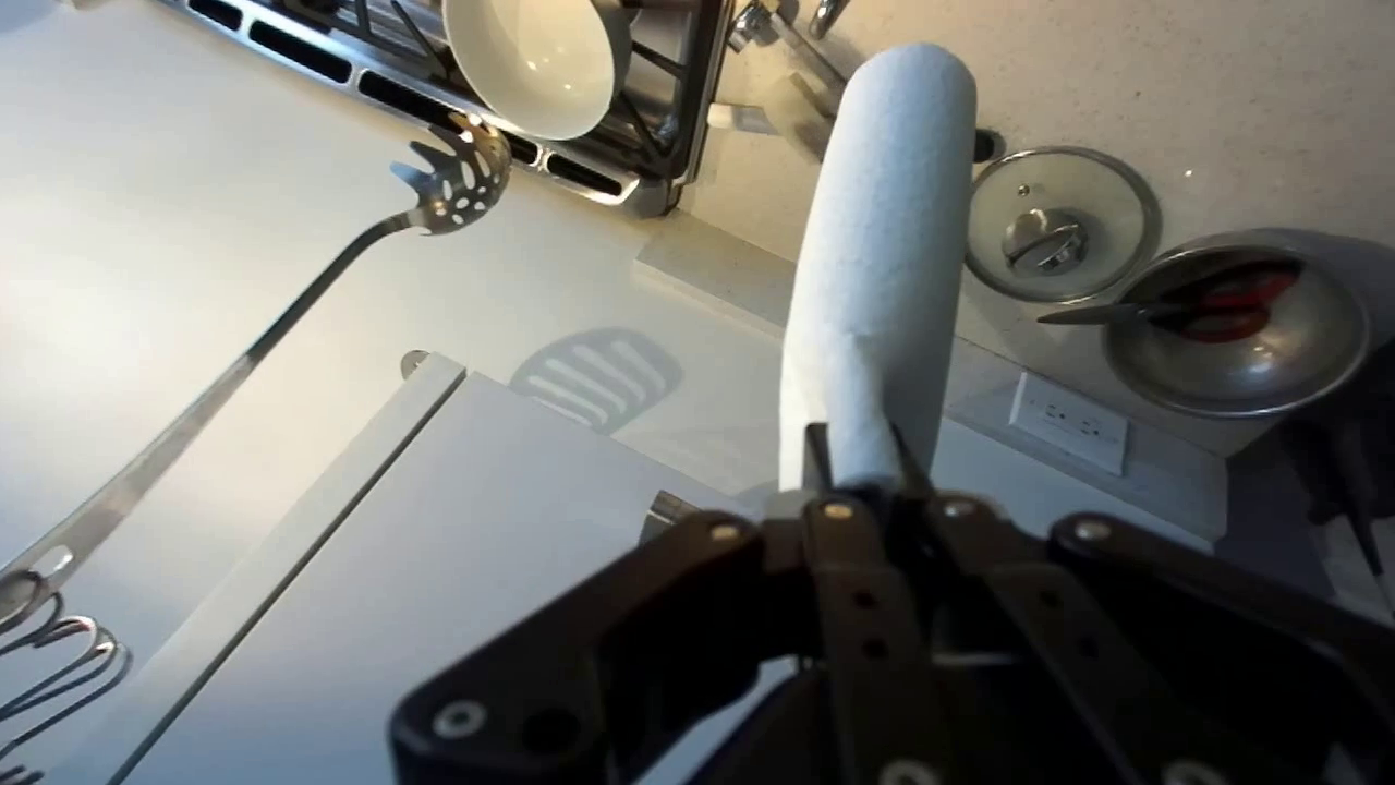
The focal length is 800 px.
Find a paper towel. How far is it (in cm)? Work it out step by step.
Location: (869, 334)
Edge pixels: (799, 258), (958, 281)
Apparent size = sqrt((958 - 799)**2 + (281 - 258)**2) = 161 px
Physical size ~ 3.8 cm
Depth = focal length * physical size / apparent size = 800 * 3.8 / 161 = 18.9 cm
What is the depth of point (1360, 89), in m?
0.583
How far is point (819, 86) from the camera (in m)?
0.748
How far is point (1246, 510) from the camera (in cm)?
78.6
